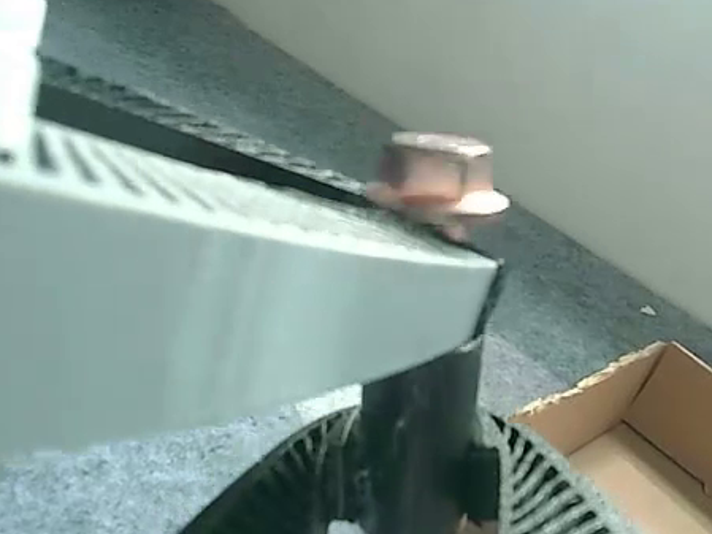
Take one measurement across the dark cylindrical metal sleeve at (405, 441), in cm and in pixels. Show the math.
Physical size ≈ 1.7 cm
Opposite edges: (362, 439), (468, 446)
Size in pixels = sqrt((468 - 362)^2 + (446 - 439)^2) = 106 px
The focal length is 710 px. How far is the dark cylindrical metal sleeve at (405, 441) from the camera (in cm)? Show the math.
Distance from the camera = focal length * physical size / size in pixels = 710 * 1.7 / 106 = 11.4 cm
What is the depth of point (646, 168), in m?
0.481
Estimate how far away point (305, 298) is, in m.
0.071
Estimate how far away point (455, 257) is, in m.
0.093
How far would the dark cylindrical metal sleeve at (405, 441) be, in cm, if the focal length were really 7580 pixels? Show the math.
Distance from the camera = focal length * physical size / size in pixels = 7580 * 1.7 / 106 = 121.6 cm
